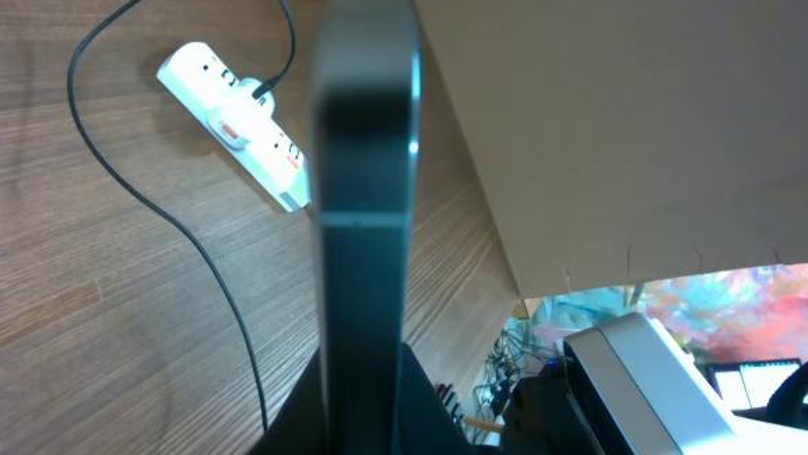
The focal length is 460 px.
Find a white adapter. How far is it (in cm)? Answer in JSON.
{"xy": [196, 77], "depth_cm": 44.1}
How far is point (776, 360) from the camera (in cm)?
190.2
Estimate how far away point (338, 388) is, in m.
0.06
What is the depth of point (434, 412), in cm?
6.4
